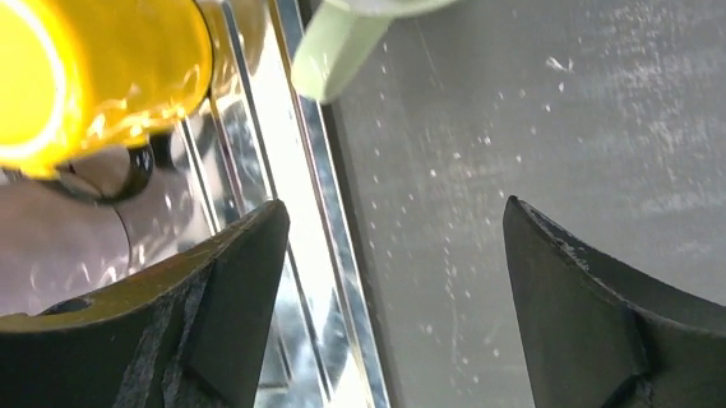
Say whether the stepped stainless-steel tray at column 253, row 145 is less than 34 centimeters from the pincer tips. yes
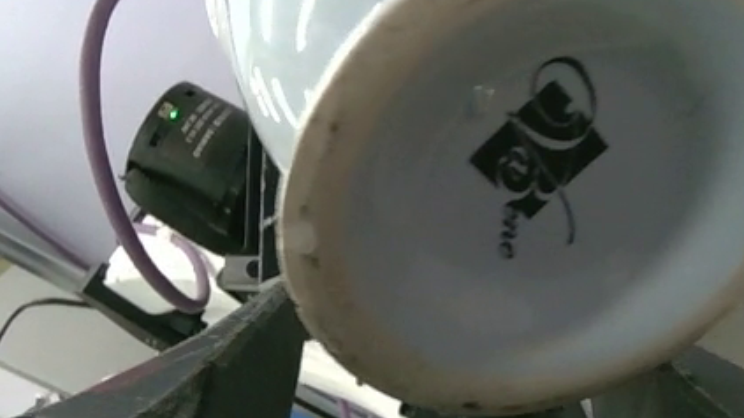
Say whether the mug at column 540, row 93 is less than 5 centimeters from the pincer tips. no
